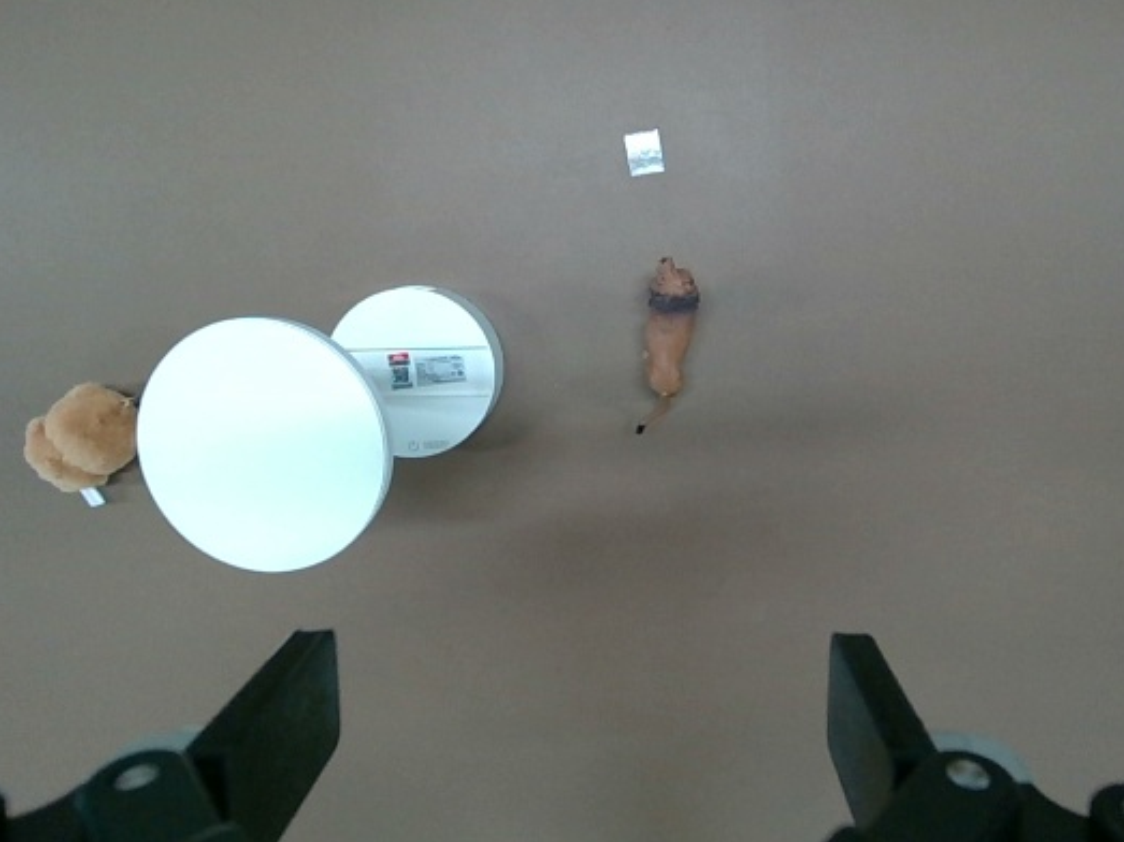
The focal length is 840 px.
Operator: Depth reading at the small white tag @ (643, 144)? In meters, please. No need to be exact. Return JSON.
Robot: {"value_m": 0.59}
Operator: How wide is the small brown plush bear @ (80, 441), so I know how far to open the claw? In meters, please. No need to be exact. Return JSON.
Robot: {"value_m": 0.08}
